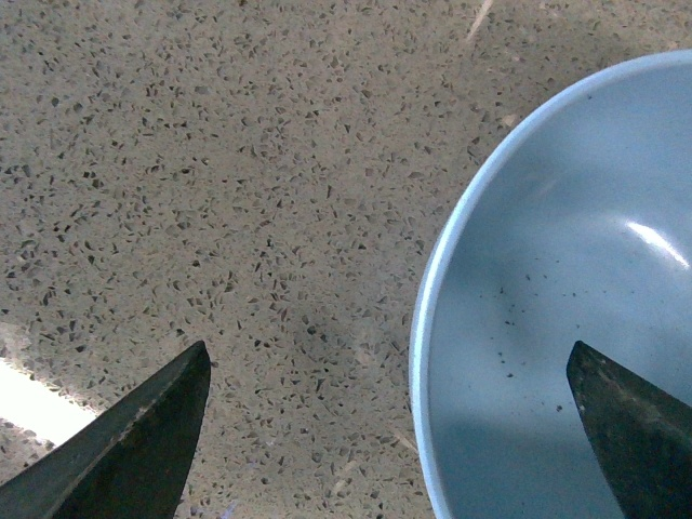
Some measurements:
The blue bowl at pixel column 562, row 281 has a depth from the camera of 141 mm.
Laterally, the blue bowl at pixel column 562, row 281 lies away from the gripper tips by 62 mm right.
